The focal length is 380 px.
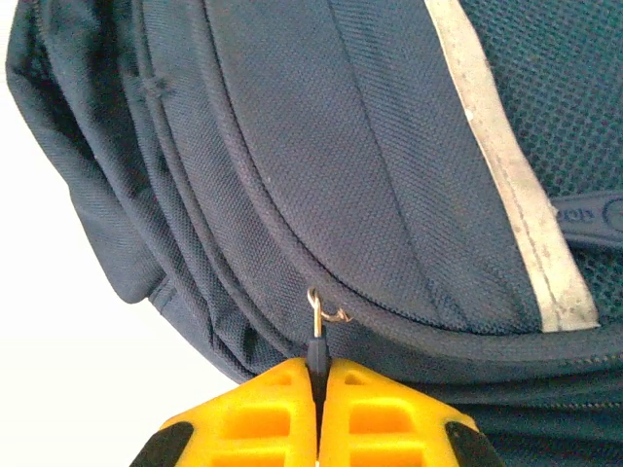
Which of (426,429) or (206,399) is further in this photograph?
(206,399)

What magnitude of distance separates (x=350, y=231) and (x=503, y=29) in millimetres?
61

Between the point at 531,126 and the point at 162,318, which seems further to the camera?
the point at 162,318

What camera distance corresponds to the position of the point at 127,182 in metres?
0.140

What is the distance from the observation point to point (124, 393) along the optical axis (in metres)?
0.176

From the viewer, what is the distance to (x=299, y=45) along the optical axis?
0.106m

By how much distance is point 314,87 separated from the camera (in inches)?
4.07

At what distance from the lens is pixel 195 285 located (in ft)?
0.438

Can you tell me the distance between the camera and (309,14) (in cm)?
10.6

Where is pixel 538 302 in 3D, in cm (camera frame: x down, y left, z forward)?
(1.3, -4.7, 7.8)

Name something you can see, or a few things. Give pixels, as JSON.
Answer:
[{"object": "small metal ring", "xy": [314, 304]}]

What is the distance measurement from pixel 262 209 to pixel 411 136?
0.042 meters

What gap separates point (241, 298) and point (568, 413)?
9.0cm

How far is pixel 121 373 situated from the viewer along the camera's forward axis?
0.584 ft

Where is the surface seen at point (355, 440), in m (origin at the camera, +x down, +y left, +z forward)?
(0.031, -0.007, 0.059)

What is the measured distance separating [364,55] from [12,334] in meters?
0.213

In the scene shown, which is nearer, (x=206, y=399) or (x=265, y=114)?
(x=265, y=114)

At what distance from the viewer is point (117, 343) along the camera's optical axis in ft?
0.593
